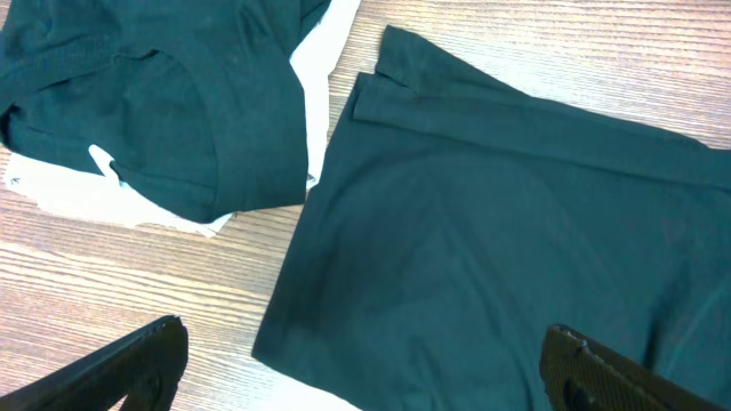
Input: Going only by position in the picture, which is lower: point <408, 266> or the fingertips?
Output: the fingertips
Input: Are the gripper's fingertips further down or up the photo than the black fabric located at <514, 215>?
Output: down
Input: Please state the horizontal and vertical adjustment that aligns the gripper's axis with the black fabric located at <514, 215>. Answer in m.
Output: right: 0.148 and down: 0.099
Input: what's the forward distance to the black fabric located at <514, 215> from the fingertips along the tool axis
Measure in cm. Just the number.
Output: 25.8
